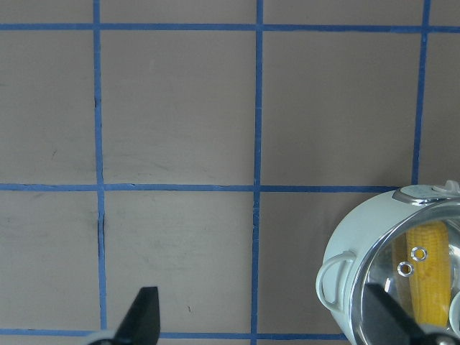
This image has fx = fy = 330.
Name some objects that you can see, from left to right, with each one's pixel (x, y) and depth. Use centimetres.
white pot: [353, 256]; 39.9 cm
glass pot lid: [416, 262]; 43.3 cm
yellow corn cob: [430, 282]; 42.7 cm

